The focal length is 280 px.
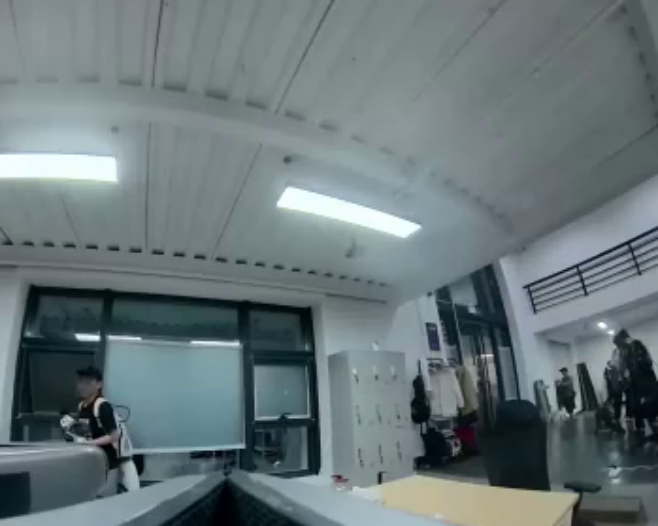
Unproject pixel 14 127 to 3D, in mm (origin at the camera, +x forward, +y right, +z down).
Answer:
(1048, -1756, -1001)

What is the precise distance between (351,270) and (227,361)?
1.919 metres

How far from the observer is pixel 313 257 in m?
3.329

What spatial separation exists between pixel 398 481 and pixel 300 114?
2.240 m

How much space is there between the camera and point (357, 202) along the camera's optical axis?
6.634ft

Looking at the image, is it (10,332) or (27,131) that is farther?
(10,332)

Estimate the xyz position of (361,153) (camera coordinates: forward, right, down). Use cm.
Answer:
(194.3, 22.4, -70.5)

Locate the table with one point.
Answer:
(481, 508)

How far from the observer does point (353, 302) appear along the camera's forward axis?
401.6 centimetres

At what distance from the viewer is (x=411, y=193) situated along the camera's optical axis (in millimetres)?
2559

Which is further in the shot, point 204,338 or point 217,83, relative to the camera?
point 204,338

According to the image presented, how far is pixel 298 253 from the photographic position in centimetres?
320.2

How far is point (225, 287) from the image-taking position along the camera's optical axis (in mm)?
3068

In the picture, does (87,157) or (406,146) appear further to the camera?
(406,146)

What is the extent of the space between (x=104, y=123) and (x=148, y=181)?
56.7cm

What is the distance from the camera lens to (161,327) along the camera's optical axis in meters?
2.754

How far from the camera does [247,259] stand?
3.138m

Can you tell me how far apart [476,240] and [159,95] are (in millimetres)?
3252
